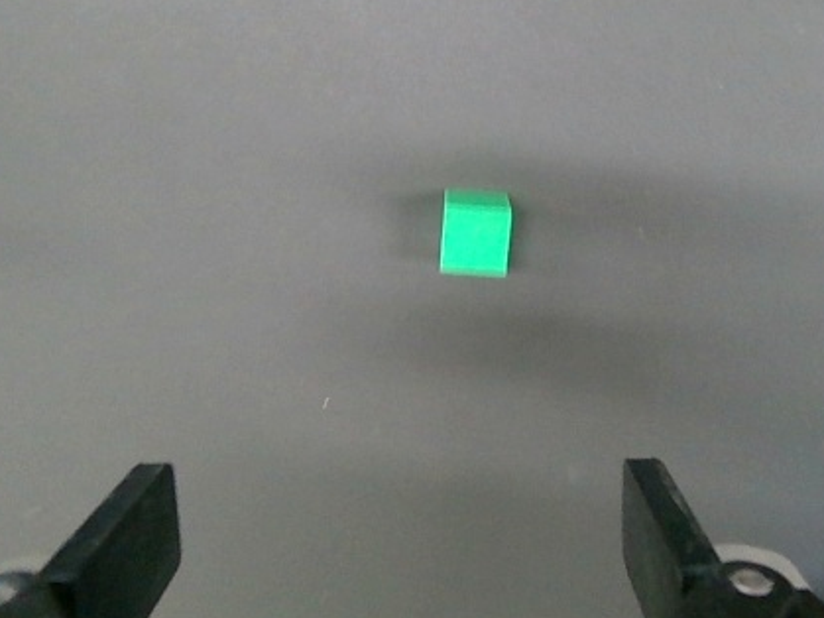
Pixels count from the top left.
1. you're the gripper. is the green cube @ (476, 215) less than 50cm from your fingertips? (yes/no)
Yes
